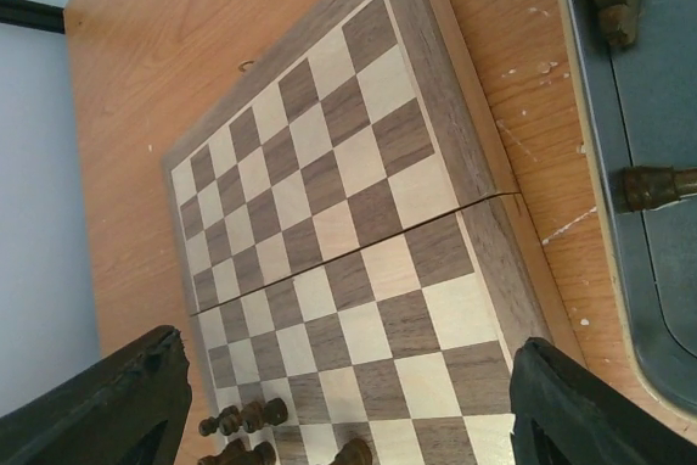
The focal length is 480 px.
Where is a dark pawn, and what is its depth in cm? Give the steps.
Pixel: (257, 415)
Opposite edges: (241, 421), (286, 407)
Apparent size = sqrt((286 - 241)**2 + (421 - 407)**2) = 47 px
Real size ~ 2.9 cm
Distance = focal length * real size / apparent size = 480 * 2.9 / 47 = 29.6 cm
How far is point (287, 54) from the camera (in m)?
0.295
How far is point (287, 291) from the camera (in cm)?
29.8
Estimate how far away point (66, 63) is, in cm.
72.8
